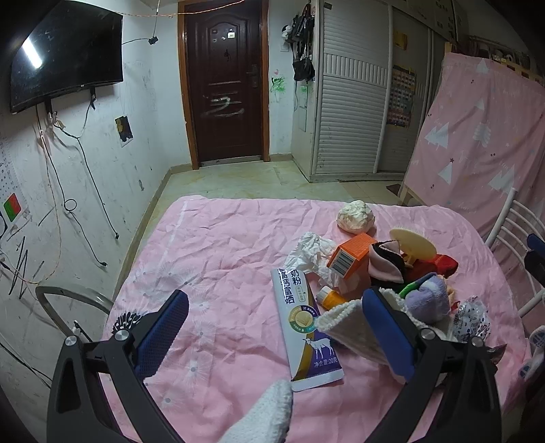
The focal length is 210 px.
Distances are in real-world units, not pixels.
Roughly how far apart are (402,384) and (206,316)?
7.82 inches

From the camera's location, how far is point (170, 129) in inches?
74.30

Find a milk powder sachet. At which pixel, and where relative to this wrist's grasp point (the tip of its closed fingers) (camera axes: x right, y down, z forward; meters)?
(307,324), offset (0.029, 0.045, 0.037)

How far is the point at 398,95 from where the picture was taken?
4.881 ft

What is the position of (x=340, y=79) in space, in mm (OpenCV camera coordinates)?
(560, -1278, 1339)

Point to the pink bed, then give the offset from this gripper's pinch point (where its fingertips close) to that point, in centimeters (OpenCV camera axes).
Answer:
(221, 259), offset (-6.1, -0.2, 11.2)

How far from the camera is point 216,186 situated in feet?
6.345

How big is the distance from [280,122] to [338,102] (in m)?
0.799

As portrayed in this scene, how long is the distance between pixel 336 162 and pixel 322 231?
1818mm

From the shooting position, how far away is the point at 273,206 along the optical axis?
324 millimetres

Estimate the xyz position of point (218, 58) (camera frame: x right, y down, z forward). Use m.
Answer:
(-0.562, -1.775, 1.539)

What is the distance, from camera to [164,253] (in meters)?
0.247

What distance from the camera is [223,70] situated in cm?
164.1

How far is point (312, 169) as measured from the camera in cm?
189.5

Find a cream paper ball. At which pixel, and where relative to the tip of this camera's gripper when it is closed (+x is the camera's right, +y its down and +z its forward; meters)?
(356, 222), offset (0.112, -0.048, 0.135)

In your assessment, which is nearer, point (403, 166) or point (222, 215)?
point (222, 215)

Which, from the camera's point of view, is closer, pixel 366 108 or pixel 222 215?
pixel 222 215

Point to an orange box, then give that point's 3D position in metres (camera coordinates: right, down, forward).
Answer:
(351, 262), at (0.069, 0.027, 0.175)

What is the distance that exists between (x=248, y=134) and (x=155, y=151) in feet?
3.423

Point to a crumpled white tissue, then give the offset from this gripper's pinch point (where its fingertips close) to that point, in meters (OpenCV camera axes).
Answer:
[310,256], offset (0.039, -0.010, 0.086)

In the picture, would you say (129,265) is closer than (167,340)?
No

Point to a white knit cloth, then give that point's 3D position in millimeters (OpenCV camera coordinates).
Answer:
(347, 327), at (45, 58, 112)

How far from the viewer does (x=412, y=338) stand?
6.2cm
